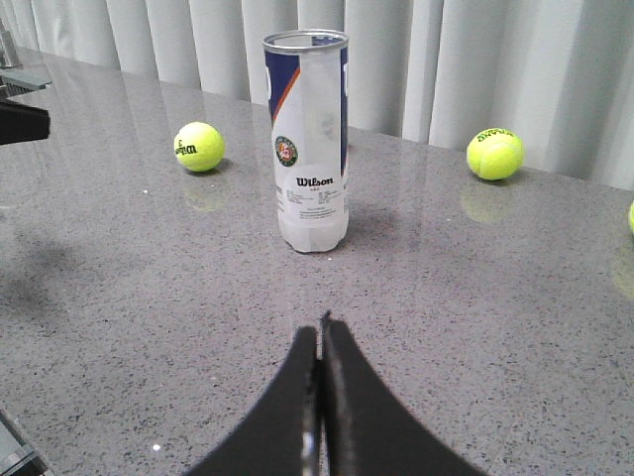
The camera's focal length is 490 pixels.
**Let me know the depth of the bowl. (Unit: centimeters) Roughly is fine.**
Not in view

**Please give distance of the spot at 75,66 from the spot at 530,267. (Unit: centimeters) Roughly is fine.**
123cm

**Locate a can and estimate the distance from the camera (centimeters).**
310,140, 44cm

